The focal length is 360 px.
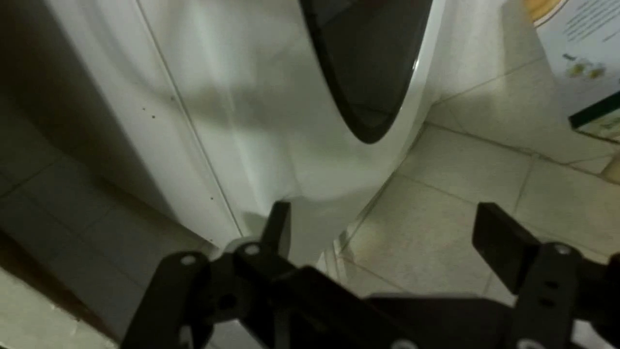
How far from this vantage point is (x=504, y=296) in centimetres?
26.3

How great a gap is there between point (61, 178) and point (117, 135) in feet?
0.727

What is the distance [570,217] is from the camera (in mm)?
309

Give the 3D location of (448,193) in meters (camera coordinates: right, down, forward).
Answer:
(0.128, 0.016, 0.335)

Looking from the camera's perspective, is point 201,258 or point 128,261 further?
point 128,261

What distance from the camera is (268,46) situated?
10.6cm

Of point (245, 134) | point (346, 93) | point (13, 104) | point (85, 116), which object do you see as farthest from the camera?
point (13, 104)

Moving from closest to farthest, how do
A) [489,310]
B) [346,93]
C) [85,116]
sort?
[489,310], [346,93], [85,116]

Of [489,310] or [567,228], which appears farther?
[567,228]

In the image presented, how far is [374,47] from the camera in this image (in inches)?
7.27

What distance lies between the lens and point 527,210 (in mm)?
317

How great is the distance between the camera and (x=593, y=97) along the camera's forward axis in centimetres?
29.8

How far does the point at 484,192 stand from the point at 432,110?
11.2 centimetres

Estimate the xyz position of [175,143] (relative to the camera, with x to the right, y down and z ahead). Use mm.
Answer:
(-58, -14, 150)

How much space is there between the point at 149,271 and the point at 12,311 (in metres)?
0.155

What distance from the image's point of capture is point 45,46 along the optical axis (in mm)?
168

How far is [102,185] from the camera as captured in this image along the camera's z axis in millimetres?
350

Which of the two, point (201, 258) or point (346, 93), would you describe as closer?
point (201, 258)

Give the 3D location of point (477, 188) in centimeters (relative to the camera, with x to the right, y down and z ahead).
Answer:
(15.6, 1.2, 33.7)

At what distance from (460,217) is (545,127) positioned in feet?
0.413

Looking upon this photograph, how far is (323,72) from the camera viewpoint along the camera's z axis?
0.136 metres

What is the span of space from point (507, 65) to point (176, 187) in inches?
11.82

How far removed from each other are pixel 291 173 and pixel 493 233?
86 mm
